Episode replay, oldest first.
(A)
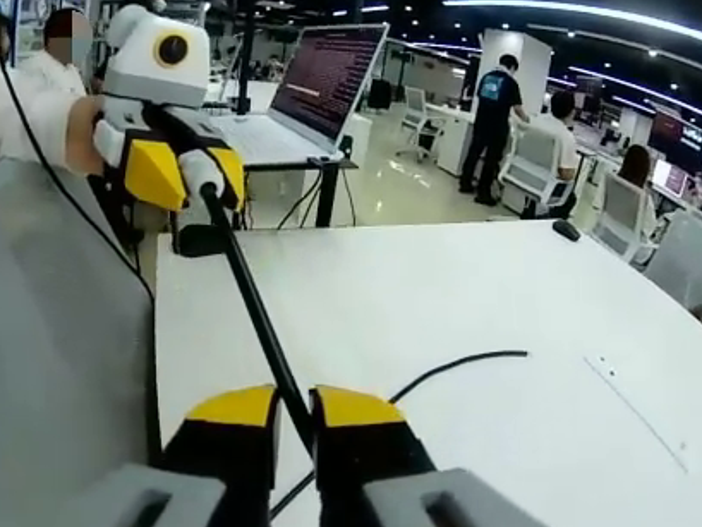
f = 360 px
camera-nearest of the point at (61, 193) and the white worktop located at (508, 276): the point at (61, 193)
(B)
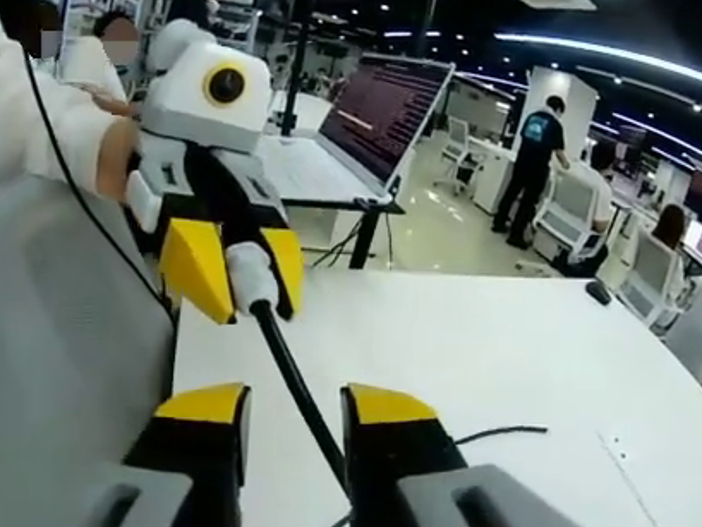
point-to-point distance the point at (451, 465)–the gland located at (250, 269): 0.1m
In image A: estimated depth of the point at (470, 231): 0.8m
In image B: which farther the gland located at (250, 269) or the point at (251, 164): the point at (251, 164)
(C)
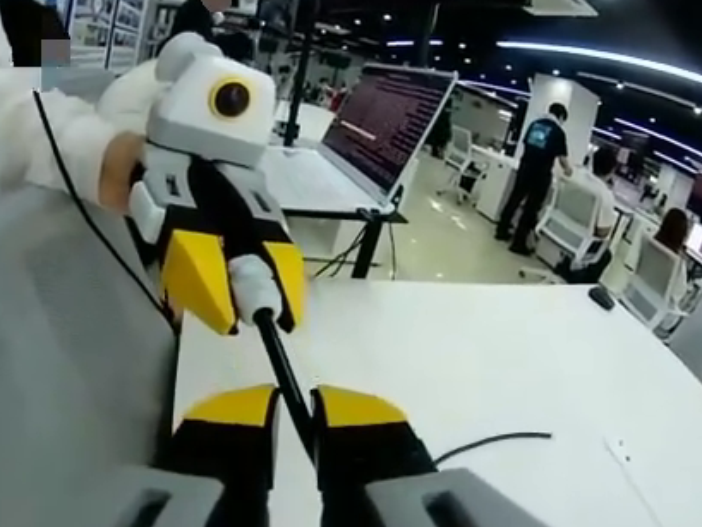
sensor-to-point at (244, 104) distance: 0.2m
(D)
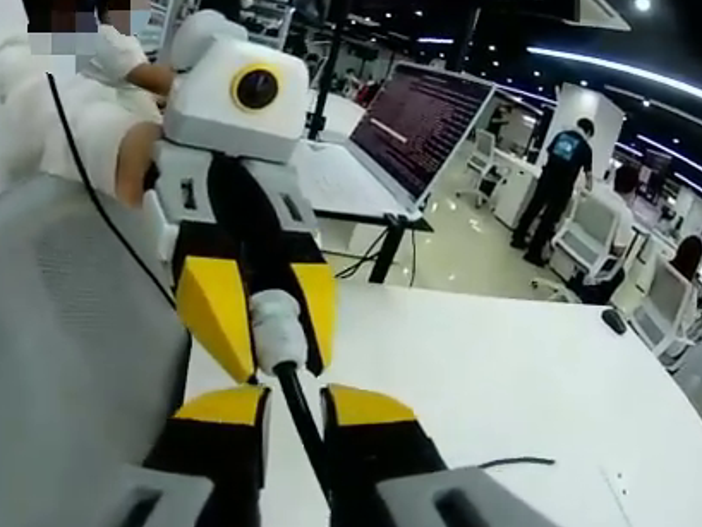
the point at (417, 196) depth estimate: 0.6m
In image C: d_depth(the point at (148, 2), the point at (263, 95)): 2.6m
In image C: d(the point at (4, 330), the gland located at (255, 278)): 0.2m
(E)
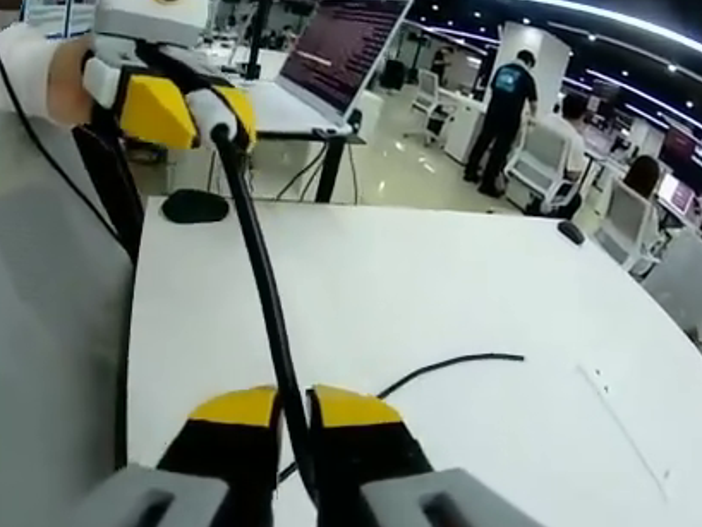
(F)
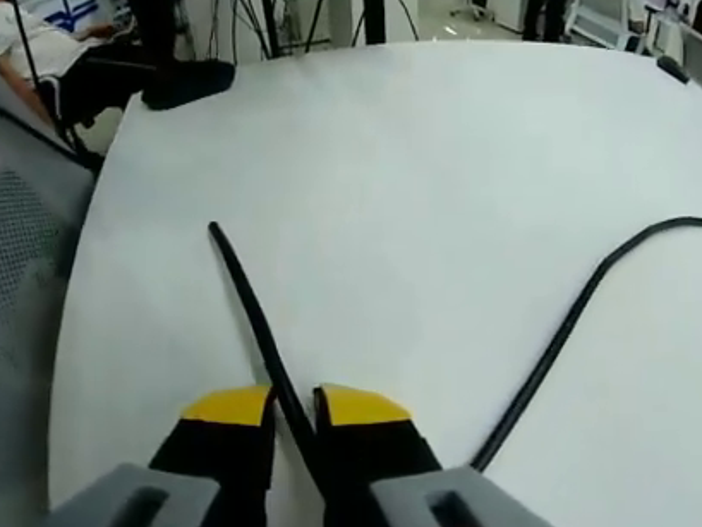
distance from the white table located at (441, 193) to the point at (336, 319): 0.1m
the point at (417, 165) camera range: 0.2m
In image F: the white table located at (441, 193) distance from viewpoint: 0.2m
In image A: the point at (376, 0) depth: 4.5m
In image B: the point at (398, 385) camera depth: 0.4m
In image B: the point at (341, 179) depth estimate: 0.6m
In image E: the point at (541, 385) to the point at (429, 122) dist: 4.4m
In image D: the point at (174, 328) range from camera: 0.4m
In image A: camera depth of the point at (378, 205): 2.9m
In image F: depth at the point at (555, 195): 0.2m
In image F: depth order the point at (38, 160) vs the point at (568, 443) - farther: the point at (38, 160)
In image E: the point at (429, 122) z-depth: 4.3m
